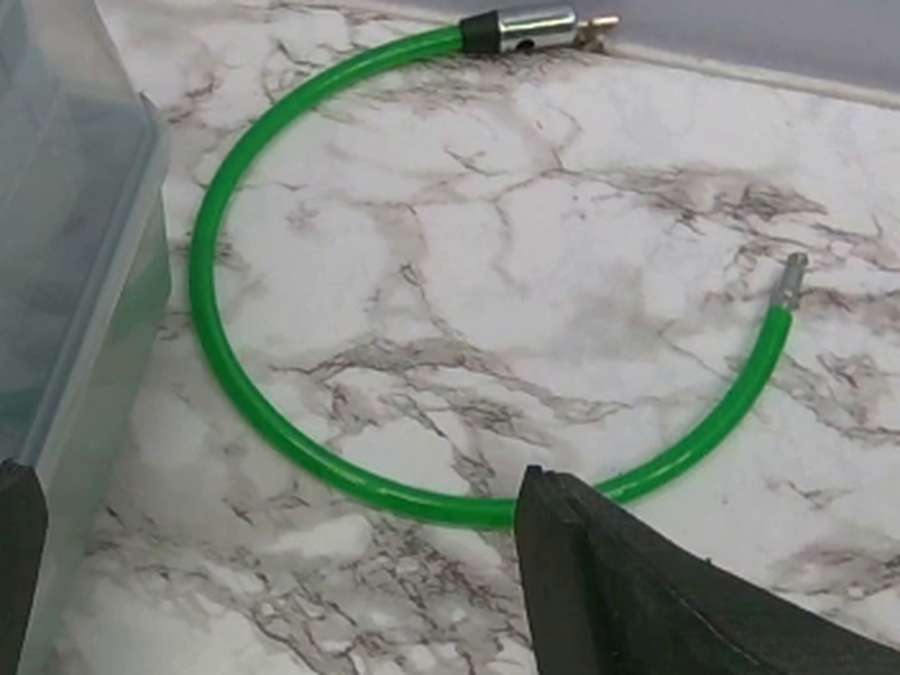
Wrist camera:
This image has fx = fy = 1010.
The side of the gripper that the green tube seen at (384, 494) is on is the right.
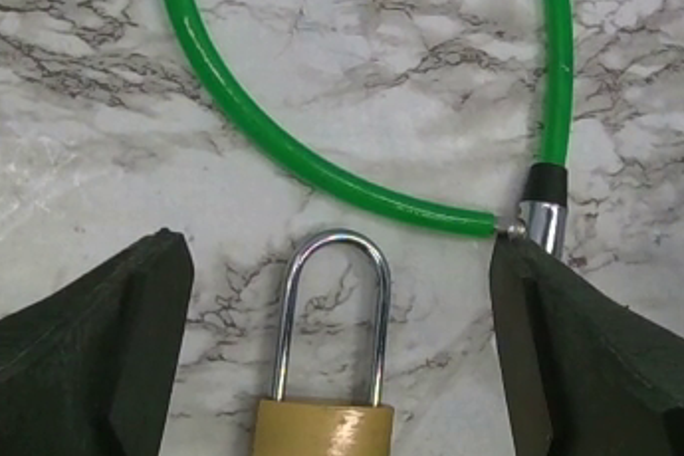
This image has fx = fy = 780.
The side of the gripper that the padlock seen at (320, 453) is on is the left.
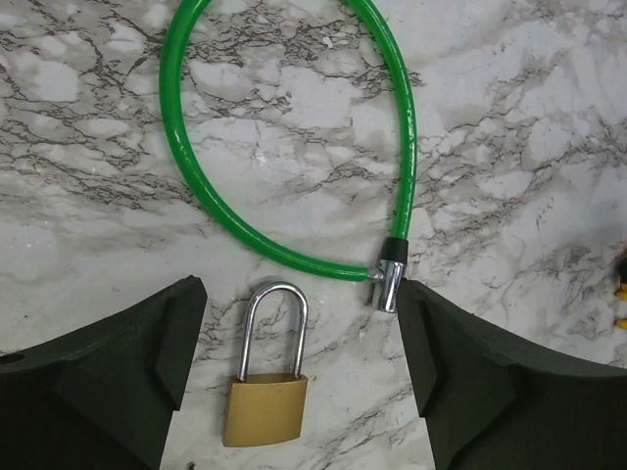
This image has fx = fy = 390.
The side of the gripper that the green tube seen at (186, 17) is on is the left.
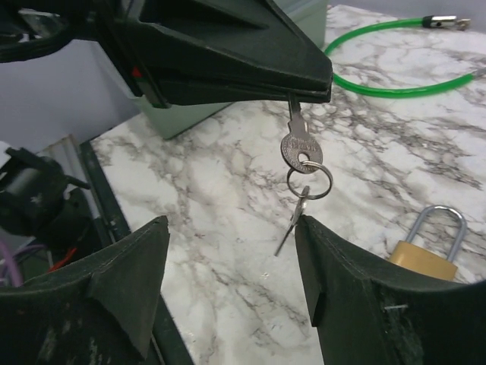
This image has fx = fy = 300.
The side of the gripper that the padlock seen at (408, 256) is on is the right.
